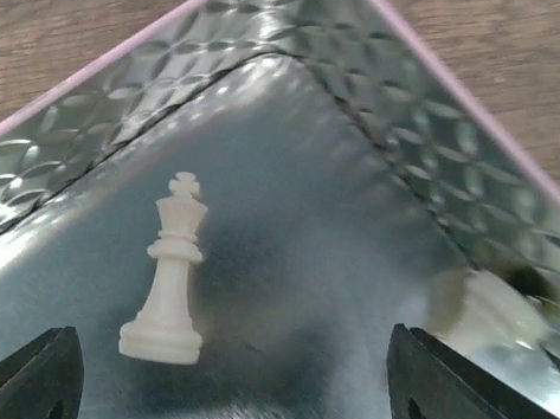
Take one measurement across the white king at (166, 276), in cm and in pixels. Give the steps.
Physical span ~ 4.9 cm
Edges: (158, 361), (177, 174)
Span in the image = sqrt((177 - 158)**2 + (361 - 174)**2) = 188 px
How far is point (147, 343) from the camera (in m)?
0.10
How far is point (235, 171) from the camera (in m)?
0.13
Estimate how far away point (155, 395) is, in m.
0.12
